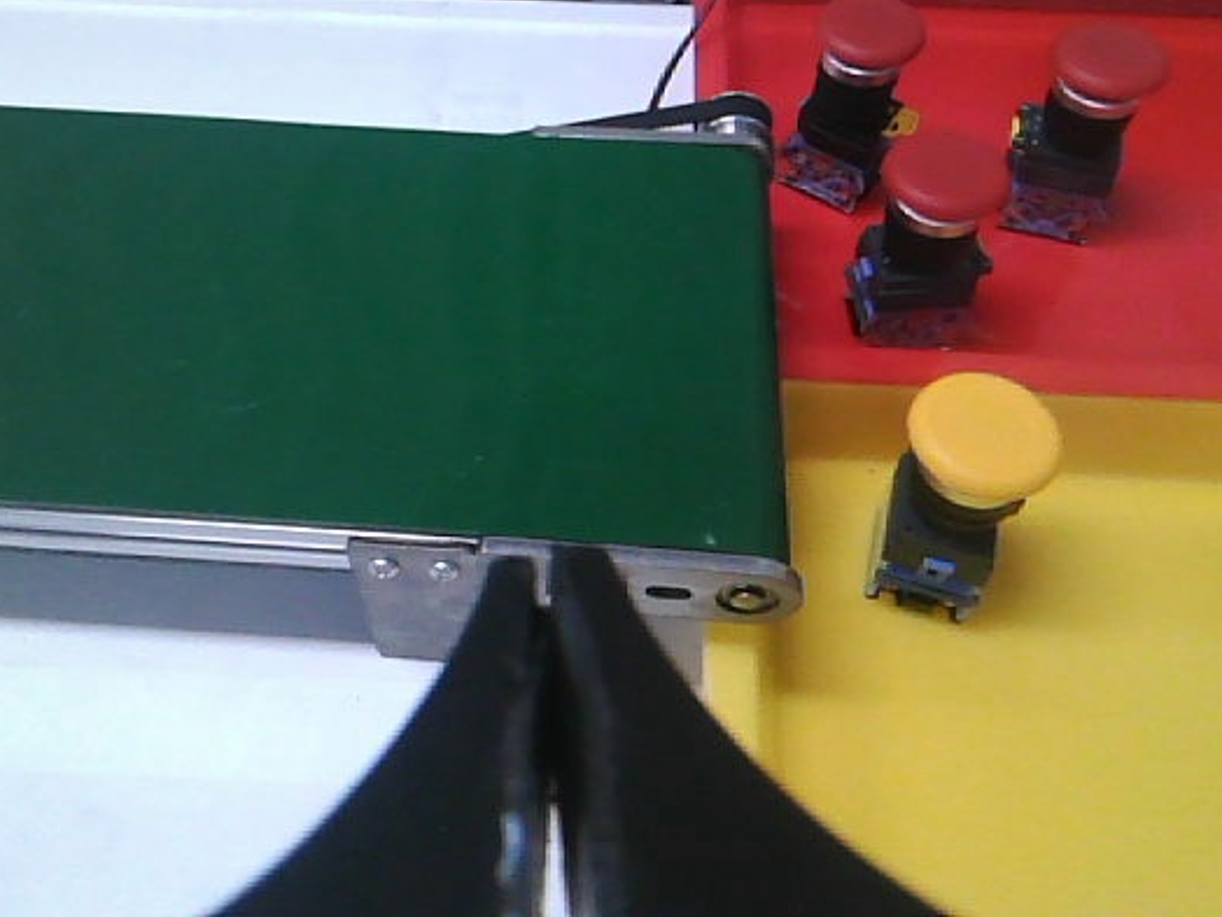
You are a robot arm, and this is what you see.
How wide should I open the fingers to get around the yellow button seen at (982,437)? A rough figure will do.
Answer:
36mm
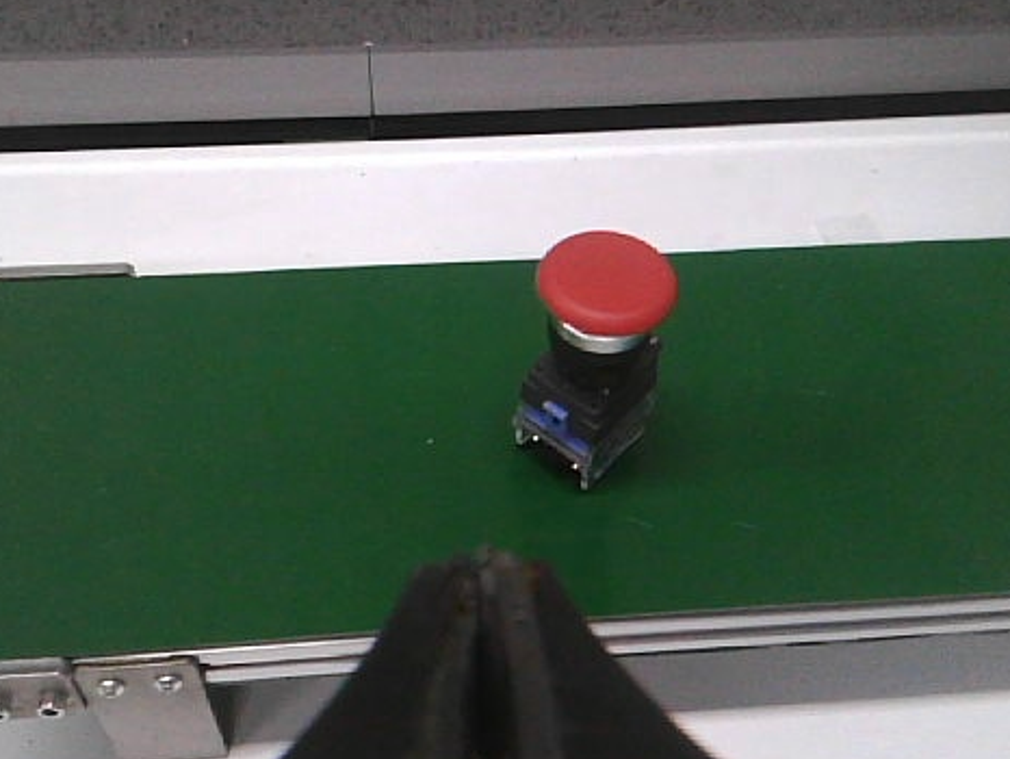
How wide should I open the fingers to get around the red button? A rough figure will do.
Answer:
37mm
